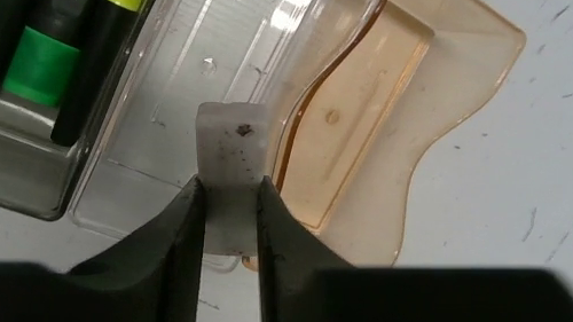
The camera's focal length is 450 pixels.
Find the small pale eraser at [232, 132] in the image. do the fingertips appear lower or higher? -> In the image, the fingertips appear lower than the small pale eraser at [232, 132].
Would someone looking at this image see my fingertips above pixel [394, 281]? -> Yes.
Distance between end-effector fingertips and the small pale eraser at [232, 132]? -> Looks like 0.024 m.
